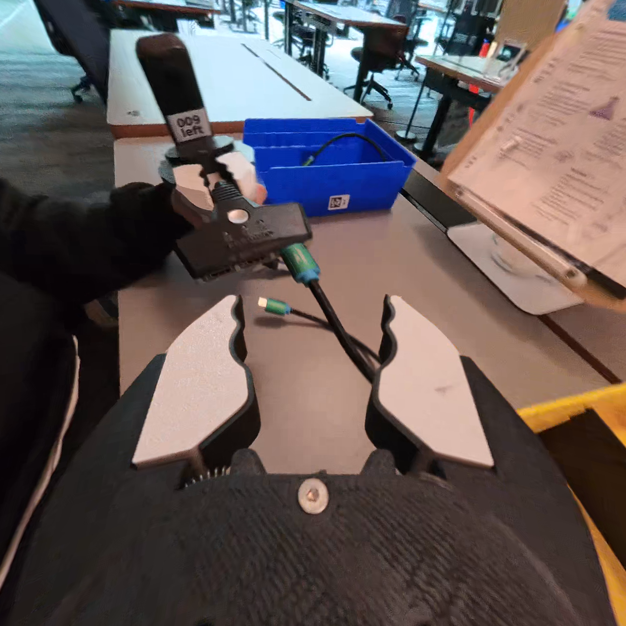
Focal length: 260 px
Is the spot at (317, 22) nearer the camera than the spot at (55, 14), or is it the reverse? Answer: the spot at (55, 14)
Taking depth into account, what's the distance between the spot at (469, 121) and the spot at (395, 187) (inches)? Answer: 104.5 in
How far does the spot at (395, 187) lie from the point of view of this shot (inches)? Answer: 20.6 in
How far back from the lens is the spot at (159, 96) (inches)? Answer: 9.8 in
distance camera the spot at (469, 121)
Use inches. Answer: 92.7 in
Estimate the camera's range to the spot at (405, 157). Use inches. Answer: 20.1 in
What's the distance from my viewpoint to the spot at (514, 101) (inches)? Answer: 15.1 in
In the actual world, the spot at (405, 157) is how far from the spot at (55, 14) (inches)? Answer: 46.2 in
